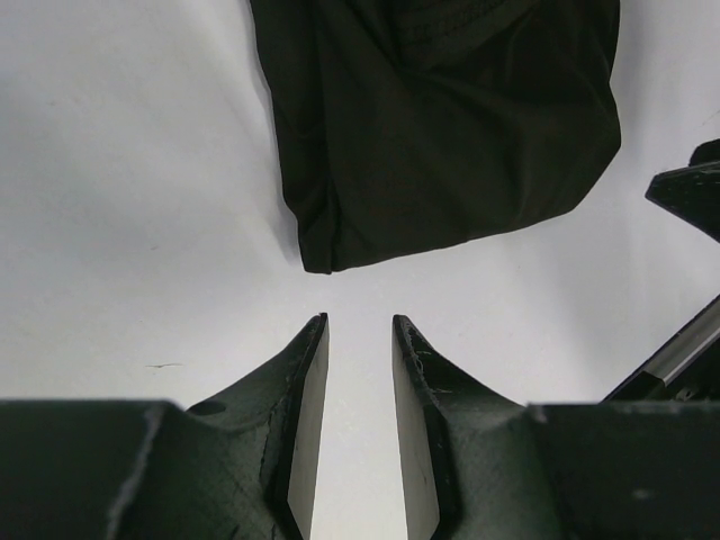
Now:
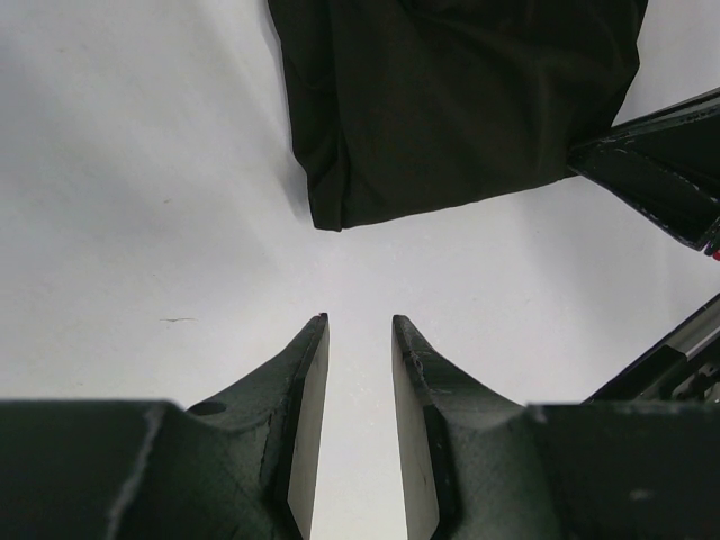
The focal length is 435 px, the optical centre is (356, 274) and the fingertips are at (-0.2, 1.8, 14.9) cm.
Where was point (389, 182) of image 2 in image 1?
[378, 227]
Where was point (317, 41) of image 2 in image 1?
[307, 92]
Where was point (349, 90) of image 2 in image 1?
[338, 140]
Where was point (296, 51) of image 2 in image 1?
[286, 101]
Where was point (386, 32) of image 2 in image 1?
[374, 85]
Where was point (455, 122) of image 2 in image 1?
[440, 170]
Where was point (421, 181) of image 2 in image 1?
[408, 226]
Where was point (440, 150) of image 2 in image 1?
[427, 196]
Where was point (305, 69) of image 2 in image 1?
[295, 119]
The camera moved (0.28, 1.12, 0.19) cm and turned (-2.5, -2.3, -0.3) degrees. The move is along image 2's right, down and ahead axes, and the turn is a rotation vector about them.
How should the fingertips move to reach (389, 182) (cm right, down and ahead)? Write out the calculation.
Match in image 1: (378, 227)
Lens distortion: small
Corrected for the turn = (378, 227) rotated by (2.5, 2.3, 0.3) degrees = (396, 208)
Parallax in y = 208 - 182 = 26 px
Pixels from centre = 208 - 274 = -66 px
Depth = (focal length × move down - pixels from centre × move ahead) / parallax = (435 × 1.12 - (-66) × 0.19) / 26 = (487.2 - (-12.54)) / 26 = 499.74 / 26 = 19.2 cm
Right of the camera = (x - centre x) × depth / focal length = (389 - 356) × 19.2 / 435 = 1.5 cm
Down from the camera = (y - centre y) × depth / focal length = (182 - 274) × 19.2 / 435 = -4.1 cm
Offset = (right, down, depth) - fingertips = (1.5, -4.1, 19.2) - (-0.2, 1.8, 14.9) = (1.7, -5.9, 4.3) cm
Would closing now pinch that exact spot? no
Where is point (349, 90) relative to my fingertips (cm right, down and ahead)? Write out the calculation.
Match in image 1: (338, 140)
Lens distortion: small
Corrected for the turn = (338, 140) rotated by (2.5, 2.3, 0.3) degrees = (356, 119)
Parallax in y = 119 - 90 = 29 px
Pixels from centre = 119 - 274 = -155 px
Depth = (focal length × move down - pixels from centre × move ahead) / parallax = (435 × 1.12 - (-155) × 0.19) / 29 = (487.2 - (-29.45)) / 29 = 516.65 / 29 = 17.8 cm
Right of the camera = (x - centre x) × depth / focal length = (349 - 356) × 17.8 / 435 = -0.3 cm
Down from the camera = (y - centre y) × depth / focal length = (90 - 274) × 17.8 / 435 = -7.5 cm
Offset = (right, down, depth) - fingertips = (-0.3, -7.5, 17.8) - (-0.2, 1.8, 14.9) = (-0.1, -9.3, 2.9) cm
Would closing now pinch that exact spot? no
